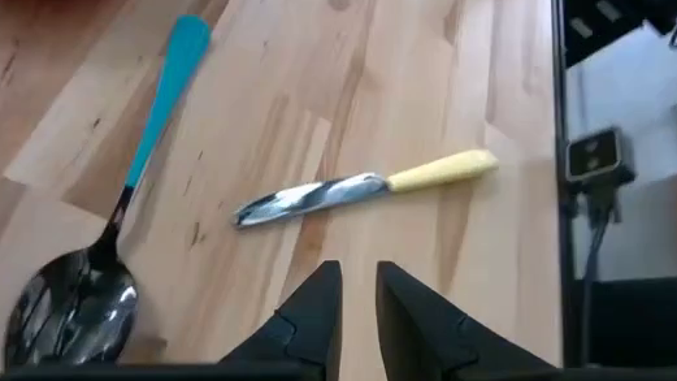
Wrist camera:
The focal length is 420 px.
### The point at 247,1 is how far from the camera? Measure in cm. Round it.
I'd say 27 centimetres.

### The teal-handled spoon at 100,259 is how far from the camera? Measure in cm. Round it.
I'd say 16 centimetres.

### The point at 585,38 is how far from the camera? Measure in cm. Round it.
I'd say 73 centimetres.

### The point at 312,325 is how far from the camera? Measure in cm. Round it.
I'd say 7 centimetres.

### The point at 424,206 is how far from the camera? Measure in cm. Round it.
I'd say 29 centimetres.

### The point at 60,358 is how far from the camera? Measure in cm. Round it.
I'd say 13 centimetres.

